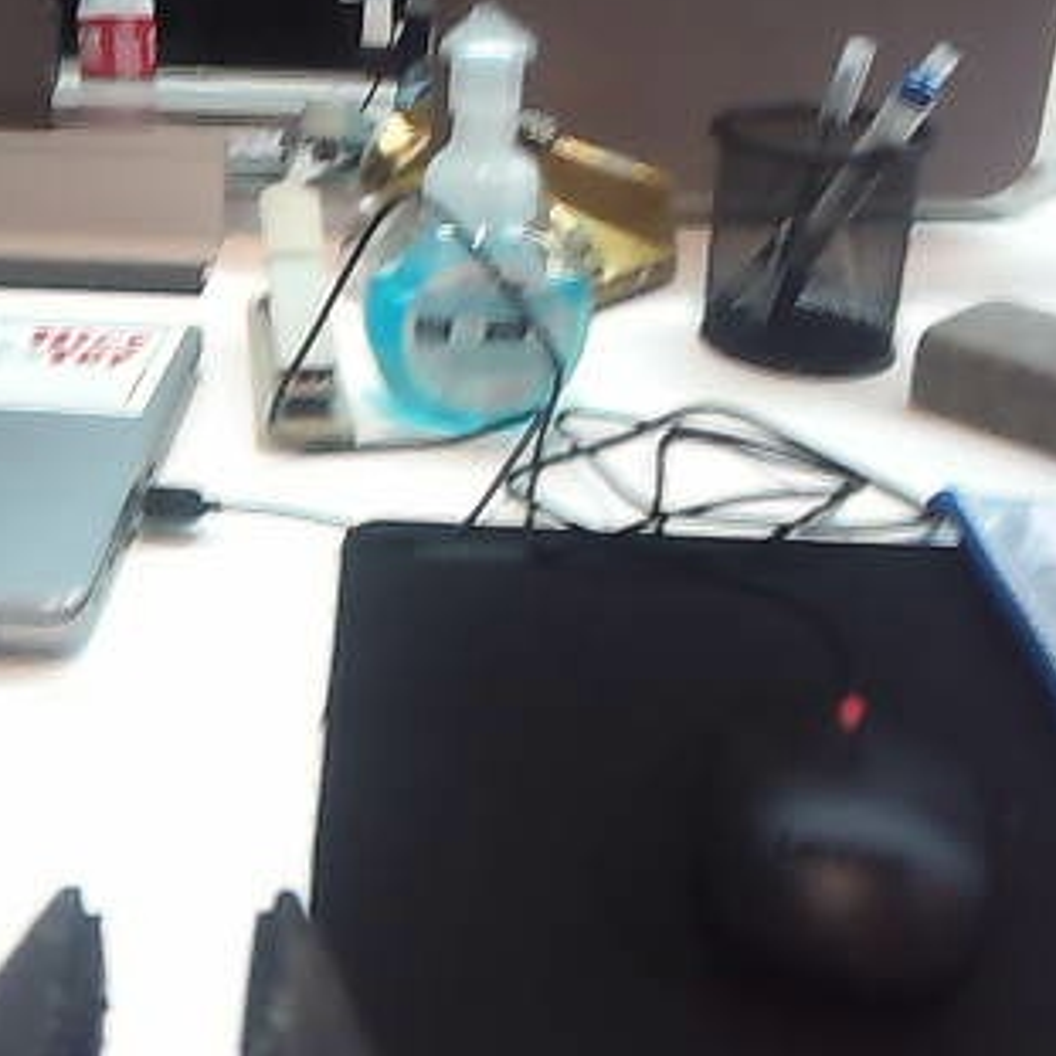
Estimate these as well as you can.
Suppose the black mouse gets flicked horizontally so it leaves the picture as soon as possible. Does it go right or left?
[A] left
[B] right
[B] right
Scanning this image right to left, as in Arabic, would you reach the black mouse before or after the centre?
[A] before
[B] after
[A] before
